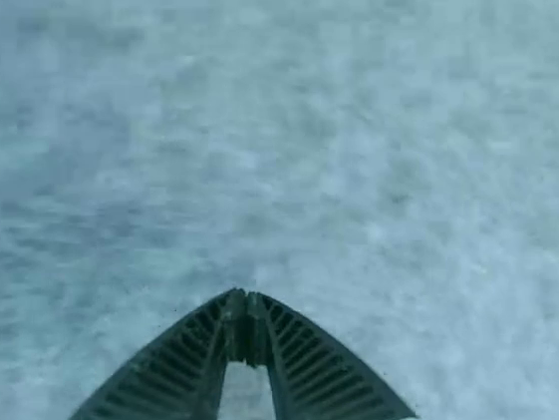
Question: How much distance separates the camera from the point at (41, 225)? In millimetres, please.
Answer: 127 mm

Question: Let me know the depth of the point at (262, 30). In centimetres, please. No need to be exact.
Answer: 13 cm

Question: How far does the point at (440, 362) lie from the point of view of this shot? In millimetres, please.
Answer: 133 mm

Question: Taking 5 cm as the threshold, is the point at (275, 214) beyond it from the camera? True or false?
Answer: true

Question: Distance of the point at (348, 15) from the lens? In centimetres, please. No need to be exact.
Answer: 13 cm

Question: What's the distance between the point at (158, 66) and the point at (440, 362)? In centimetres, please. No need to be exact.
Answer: 12 cm

